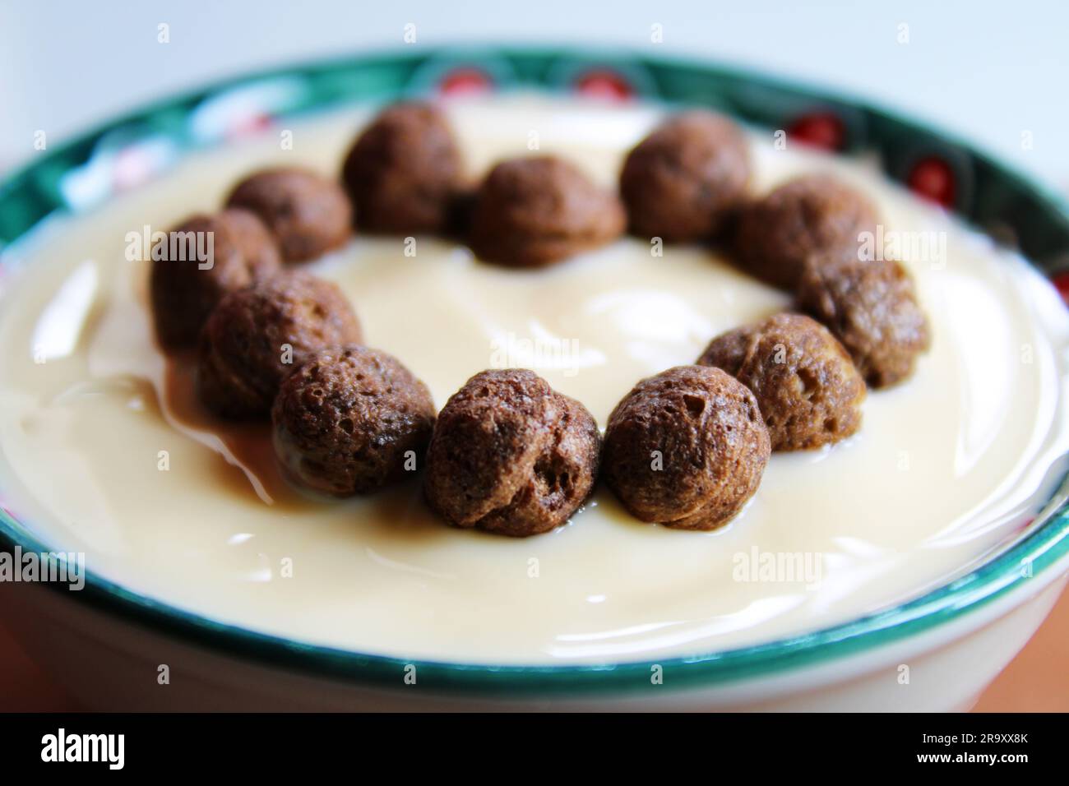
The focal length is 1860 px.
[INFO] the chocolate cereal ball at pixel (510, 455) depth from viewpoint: 13.9 centimetres.
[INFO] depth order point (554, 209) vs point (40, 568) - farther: Point (554, 209).
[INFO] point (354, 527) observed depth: 14.5 centimetres.
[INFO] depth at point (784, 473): 15.0 centimetres.
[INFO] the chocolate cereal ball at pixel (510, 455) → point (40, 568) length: 3.5 centimetres.
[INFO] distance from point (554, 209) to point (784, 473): 4.0 centimetres.
